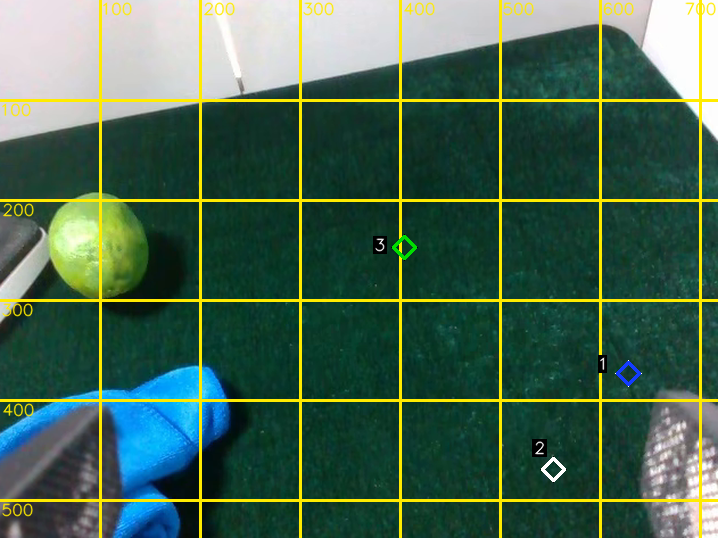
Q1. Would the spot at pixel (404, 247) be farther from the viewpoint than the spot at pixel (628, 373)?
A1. yes

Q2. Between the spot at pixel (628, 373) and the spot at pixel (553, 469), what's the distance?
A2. roughly 65 mm

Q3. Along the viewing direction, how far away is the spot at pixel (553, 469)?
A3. roughly 316 mm

